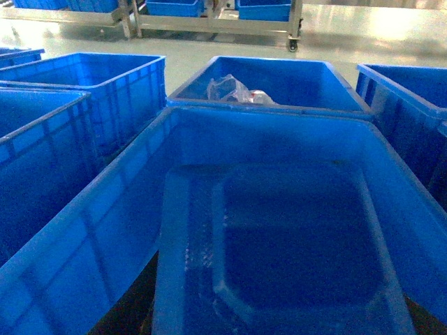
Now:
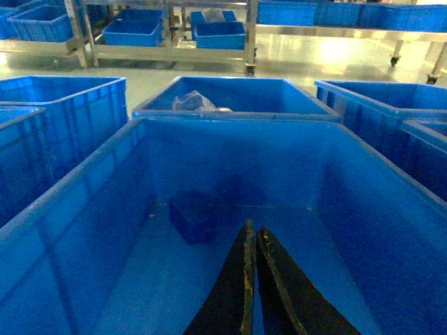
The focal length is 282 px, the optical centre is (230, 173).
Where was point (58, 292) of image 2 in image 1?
[97, 268]
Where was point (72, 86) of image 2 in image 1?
[116, 63]
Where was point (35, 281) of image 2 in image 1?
[80, 259]
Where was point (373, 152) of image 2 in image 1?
[397, 160]
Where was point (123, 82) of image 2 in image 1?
[163, 60]
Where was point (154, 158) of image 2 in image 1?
[186, 145]
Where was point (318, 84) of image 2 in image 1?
[360, 69]
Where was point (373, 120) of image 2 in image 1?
[411, 116]
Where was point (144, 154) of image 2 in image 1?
[177, 142]
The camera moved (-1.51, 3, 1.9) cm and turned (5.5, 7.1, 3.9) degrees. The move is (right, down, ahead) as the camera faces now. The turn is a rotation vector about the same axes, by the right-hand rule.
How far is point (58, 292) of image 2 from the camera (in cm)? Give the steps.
In image 1: (97, 268)
Lens distortion: small
Without the rotation = (97, 268) rotated by (-5.5, -7.1, -3.9) degrees = (53, 319)
Parallax in y = 319 - 292 = 27 px
Pixels from centre = 319 - 173 = 146 px
Depth = (focal length * move down - pixels from centre * move ahead) / parallax = (282 * 3 - 146 * 1.9) / 27 = (846 - 277.4) / 27 = 568.6 / 27 = 21.1 cm
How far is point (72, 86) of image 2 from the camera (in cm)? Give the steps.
In image 1: (116, 63)
Lens distortion: small
Without the rotation = (116, 63) rotated by (-5.5, -7.1, -3.9) degrees = (71, 97)
Parallax in y = 97 - 86 = 11 px
Pixels from centre = 97 - 173 = -76 px
Depth = (focal length * move down - pixels from centre * move ahead) / parallax = (282 * 3 - (-76) * 1.9) / 11 = (846 - (-144.4)) / 11 = 990.4 / 11 = 90.0 cm
